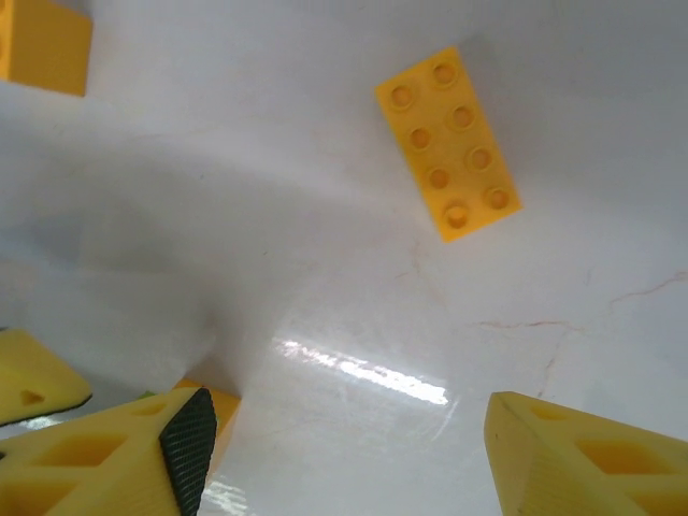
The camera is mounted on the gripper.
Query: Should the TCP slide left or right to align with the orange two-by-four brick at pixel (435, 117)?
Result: right
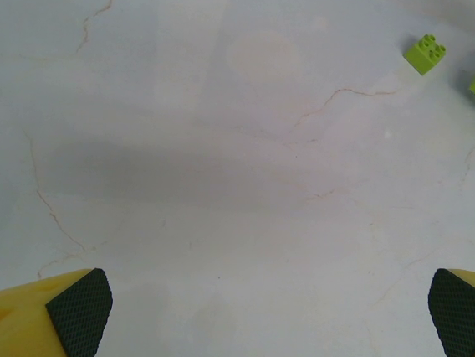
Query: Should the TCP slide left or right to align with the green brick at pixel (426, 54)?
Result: right
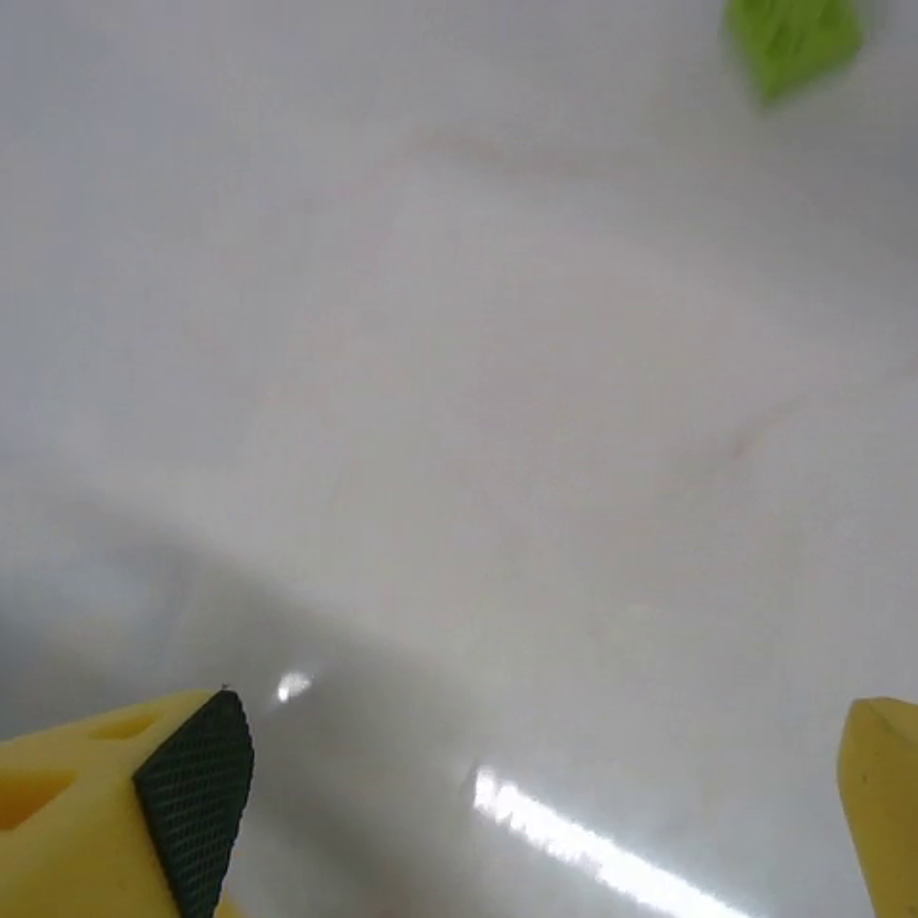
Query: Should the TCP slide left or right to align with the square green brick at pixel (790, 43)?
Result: right
